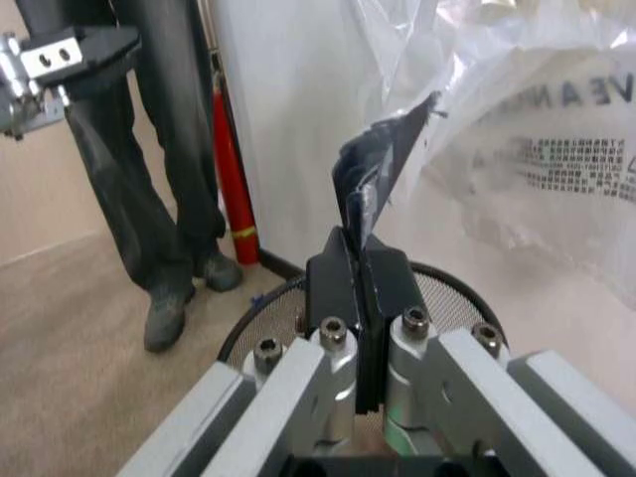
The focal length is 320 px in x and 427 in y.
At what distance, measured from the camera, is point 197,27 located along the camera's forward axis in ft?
2.559

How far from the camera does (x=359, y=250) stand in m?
0.118

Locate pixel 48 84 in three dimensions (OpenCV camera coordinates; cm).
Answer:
(-15.5, -6.8, 18.5)

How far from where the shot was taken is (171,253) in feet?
2.924

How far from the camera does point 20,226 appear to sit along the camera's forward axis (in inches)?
63.15

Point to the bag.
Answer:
(538, 128)

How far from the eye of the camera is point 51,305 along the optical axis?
1.148 meters

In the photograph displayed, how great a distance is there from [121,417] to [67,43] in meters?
0.644

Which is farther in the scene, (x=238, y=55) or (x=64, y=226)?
(x=64, y=226)

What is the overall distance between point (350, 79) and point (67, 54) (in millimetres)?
440

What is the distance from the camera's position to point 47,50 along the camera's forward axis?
182 mm

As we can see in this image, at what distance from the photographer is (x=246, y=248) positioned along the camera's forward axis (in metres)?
1.075

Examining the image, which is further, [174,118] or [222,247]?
[222,247]

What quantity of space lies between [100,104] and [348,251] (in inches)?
32.79

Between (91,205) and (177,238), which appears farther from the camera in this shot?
(91,205)

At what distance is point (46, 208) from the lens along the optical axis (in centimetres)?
163.2

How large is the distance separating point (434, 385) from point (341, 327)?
26 millimetres

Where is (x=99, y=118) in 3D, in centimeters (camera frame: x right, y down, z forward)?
(-49.8, -21.2, 74.0)
